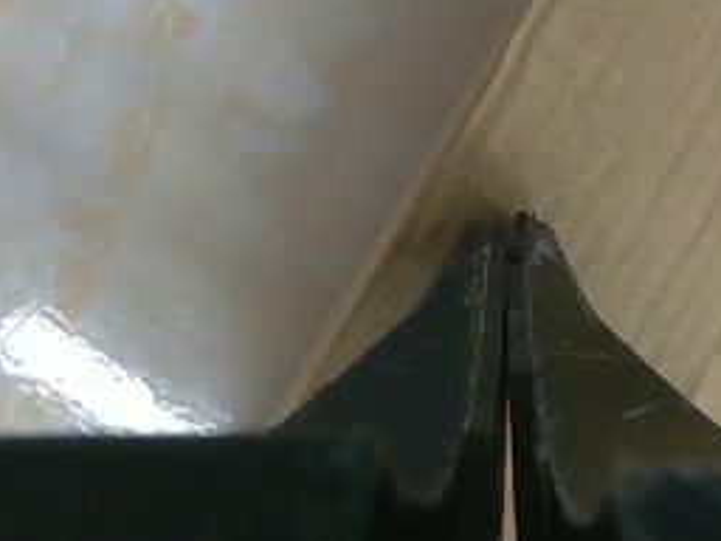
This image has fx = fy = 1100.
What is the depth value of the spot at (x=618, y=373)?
9.3 cm.
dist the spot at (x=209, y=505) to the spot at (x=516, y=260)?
9.6 cm.
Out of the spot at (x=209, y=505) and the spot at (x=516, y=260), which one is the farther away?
The spot at (x=516, y=260).
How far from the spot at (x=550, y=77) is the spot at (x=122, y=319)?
13.6 cm.
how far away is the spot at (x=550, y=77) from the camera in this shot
14.0 cm.
